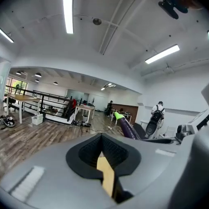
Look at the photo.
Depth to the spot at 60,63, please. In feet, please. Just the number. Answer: 6.6
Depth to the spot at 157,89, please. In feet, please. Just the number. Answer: 8.9
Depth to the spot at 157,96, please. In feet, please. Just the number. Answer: 8.8
